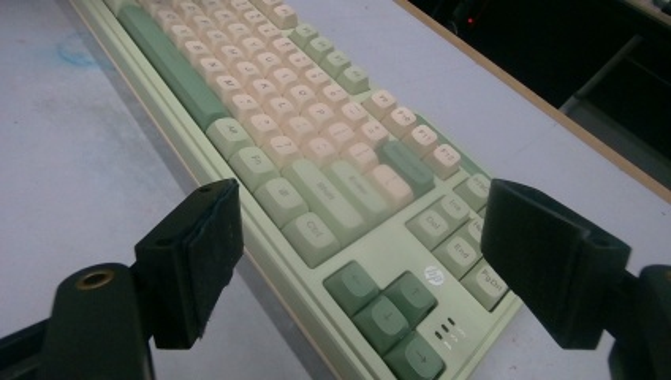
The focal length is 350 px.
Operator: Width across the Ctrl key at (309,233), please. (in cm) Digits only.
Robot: 1.7
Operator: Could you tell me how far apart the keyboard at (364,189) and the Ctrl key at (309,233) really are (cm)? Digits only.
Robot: 4.2
